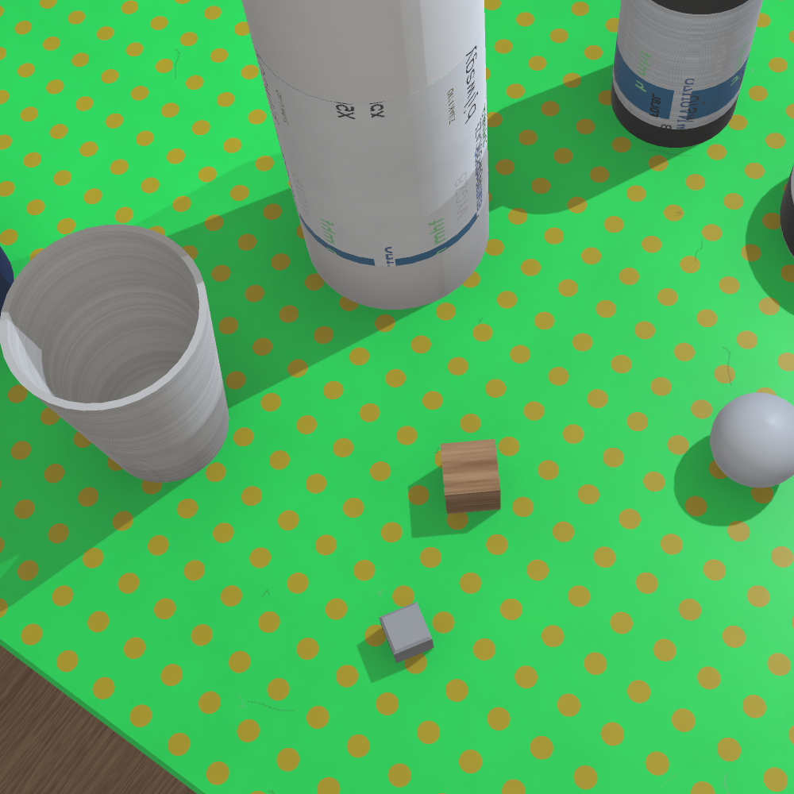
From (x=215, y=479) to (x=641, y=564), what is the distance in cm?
18.9

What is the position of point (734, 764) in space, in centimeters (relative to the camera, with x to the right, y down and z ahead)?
(13.2, 14.4, 51.8)

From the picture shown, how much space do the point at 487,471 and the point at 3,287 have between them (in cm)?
24.5

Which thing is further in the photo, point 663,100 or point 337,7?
point 663,100

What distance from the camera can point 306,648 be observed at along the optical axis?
21.65 inches

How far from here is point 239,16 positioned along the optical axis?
694 millimetres

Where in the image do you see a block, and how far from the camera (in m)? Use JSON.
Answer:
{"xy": [406, 632], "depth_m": 0.532}

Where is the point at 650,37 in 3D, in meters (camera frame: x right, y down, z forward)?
(0.111, -0.157, 0.577)

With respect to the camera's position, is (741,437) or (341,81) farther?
(741,437)

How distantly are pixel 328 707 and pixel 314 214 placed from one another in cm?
20.5

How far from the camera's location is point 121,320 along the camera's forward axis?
567 mm

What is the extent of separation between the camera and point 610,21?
67.4 centimetres

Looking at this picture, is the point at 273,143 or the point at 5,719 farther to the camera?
the point at 5,719

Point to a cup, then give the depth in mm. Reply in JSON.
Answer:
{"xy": [117, 344], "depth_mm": 578}

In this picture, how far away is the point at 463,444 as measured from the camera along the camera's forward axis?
0.558 m

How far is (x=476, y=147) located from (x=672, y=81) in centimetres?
11.5

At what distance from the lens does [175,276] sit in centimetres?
53.0

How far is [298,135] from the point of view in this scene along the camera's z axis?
0.508 meters

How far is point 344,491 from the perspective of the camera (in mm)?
578
